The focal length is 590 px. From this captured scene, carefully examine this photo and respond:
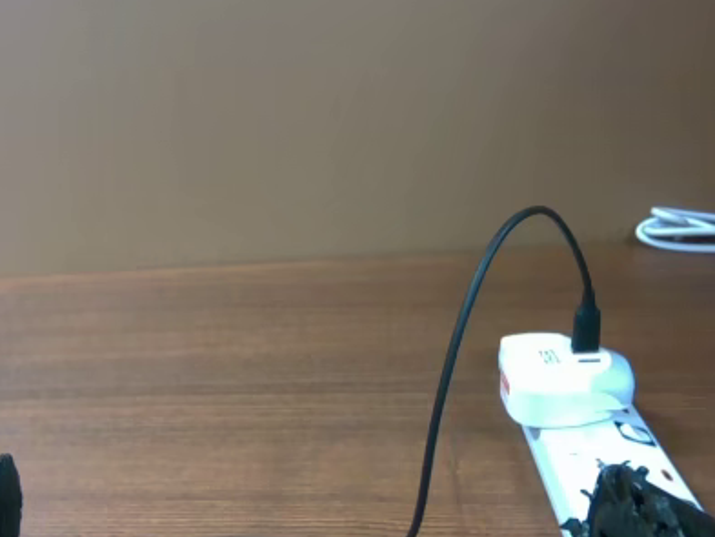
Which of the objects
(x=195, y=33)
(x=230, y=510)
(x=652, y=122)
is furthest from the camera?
(x=652, y=122)

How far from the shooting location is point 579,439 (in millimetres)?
330

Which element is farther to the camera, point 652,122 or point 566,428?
point 652,122

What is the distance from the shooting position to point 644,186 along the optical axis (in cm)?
61.9

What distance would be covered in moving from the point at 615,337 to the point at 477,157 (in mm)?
224

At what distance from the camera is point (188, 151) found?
22.95 inches

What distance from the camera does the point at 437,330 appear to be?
1.607 feet

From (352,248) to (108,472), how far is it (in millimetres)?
355

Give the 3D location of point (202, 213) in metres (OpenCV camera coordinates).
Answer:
(-0.164, -0.057, 0.612)

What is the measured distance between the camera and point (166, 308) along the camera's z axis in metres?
0.543

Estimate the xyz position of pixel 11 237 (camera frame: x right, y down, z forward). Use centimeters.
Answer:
(-37.8, -3.4, 61.3)

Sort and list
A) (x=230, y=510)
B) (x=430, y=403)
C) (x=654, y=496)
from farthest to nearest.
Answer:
(x=430, y=403)
(x=230, y=510)
(x=654, y=496)

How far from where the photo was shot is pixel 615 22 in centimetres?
54.9

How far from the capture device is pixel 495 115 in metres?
0.581

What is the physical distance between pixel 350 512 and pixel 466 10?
436 millimetres

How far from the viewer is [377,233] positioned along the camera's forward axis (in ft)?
2.069

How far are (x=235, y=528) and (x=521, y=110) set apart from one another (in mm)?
454

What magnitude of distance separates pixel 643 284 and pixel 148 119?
1.595 feet

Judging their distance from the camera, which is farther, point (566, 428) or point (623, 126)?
point (623, 126)

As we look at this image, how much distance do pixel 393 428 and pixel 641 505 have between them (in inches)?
11.98

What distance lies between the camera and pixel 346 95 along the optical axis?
22.30 inches

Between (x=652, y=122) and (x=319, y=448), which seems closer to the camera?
(x=319, y=448)

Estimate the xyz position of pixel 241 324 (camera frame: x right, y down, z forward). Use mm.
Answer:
(-103, 50, 512)
